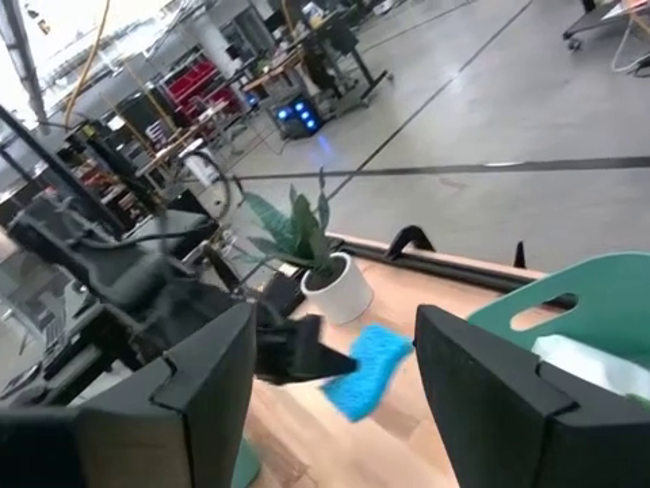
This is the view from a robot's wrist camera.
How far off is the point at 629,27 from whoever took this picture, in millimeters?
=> 2902
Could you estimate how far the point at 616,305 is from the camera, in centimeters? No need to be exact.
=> 39
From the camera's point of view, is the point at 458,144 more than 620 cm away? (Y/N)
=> N
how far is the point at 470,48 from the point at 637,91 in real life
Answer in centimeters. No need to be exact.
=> 239
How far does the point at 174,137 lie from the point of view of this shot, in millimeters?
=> 5355
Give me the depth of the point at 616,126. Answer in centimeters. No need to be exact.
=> 229
